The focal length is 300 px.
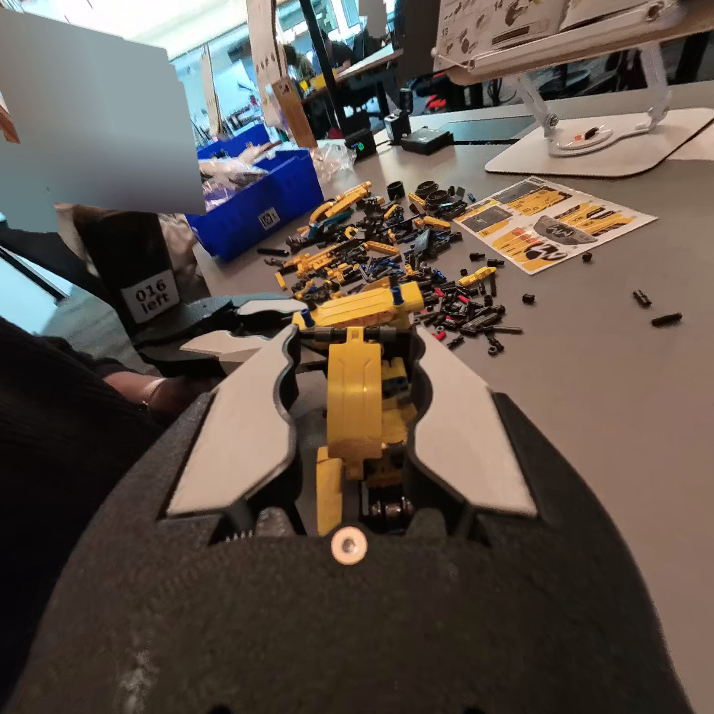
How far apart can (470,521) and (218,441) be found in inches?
2.44

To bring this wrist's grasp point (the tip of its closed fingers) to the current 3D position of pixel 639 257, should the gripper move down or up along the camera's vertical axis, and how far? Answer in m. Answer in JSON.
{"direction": "up", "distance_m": 0.075}

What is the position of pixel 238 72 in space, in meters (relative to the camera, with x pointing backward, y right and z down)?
(-4.872, -1.920, -4.630)

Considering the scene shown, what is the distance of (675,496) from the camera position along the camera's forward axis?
16.0 cm

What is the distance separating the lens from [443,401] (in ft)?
0.29

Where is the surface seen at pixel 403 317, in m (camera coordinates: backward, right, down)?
(-0.159, 0.025, -0.021)

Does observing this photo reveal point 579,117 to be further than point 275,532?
Yes

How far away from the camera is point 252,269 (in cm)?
57.4

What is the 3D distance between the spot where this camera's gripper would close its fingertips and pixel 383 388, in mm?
35

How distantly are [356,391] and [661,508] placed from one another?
0.18 m

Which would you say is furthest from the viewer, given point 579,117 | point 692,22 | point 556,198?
point 579,117

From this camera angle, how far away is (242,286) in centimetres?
53.7

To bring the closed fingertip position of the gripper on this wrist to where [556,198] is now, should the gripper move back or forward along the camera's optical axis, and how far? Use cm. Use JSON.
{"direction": "forward", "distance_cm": 21.9}

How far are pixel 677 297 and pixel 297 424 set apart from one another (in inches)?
12.87

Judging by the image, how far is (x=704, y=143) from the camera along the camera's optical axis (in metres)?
0.34

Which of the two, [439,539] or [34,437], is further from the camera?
[34,437]

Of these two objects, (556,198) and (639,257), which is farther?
(556,198)

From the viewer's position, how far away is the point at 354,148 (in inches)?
30.77

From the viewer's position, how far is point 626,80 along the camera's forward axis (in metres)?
1.81

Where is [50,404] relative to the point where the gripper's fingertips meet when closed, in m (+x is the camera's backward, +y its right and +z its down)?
(-0.069, -0.227, 0.050)

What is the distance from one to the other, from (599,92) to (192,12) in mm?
5726

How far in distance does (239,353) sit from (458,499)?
0.14 meters

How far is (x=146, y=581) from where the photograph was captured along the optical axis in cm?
5.1

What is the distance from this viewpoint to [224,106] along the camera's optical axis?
4.97 metres

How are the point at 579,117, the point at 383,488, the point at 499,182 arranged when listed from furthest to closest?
the point at 579,117, the point at 499,182, the point at 383,488

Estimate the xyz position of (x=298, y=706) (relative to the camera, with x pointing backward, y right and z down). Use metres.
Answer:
(-0.037, -0.007, 0.043)

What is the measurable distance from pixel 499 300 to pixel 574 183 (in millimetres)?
226
